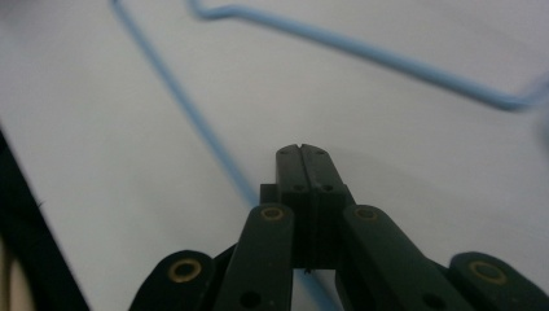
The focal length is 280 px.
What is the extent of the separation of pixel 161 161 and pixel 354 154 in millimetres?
89

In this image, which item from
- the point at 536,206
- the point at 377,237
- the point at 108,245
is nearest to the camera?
the point at 377,237

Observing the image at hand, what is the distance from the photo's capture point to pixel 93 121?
0.15m

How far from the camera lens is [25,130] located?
168 mm

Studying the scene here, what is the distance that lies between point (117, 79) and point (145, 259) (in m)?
0.10

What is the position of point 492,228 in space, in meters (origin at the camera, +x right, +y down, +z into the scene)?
(0.072, 0.024, 0.092)

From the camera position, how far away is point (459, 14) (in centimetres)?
10.9

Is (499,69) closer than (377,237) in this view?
No

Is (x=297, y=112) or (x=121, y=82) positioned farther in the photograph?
(x=121, y=82)

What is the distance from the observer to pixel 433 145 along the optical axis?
10.2 centimetres

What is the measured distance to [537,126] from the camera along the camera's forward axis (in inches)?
3.70

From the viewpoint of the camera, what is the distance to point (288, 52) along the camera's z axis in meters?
0.13

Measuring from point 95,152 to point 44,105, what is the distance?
0.06 metres

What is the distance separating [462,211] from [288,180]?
0.209 feet

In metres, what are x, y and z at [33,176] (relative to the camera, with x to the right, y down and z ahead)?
(-0.136, 0.012, 0.157)

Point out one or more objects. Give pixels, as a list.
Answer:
- wire (196, 123)

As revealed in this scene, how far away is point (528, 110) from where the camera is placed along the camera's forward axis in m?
0.10

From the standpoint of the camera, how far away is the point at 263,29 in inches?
5.23
